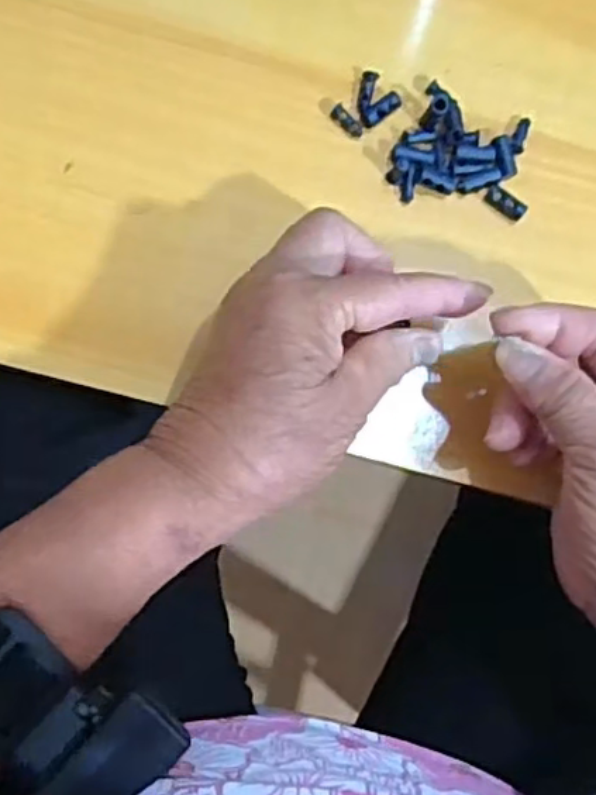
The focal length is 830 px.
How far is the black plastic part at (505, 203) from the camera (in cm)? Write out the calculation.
Edge pixels: (486, 190), (523, 217)
True size ≈ 2.1 cm
Size in the image = √((523 − 486)² + (217 − 190)²) = 46 px
Distance from the camera = focal length × true size ÷ size in the image = 830 × 2.1 ÷ 46 = 37.9 cm
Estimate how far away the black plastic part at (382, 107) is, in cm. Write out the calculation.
Edge pixels: (363, 122), (400, 97)
True size ≈ 2.0 cm
Size in the image = √((400 − 363)² + (122 − 97)²) = 45 px
Distance from the camera = focal length × true size ÷ size in the image = 830 × 2.0 ÷ 45 = 36.9 cm
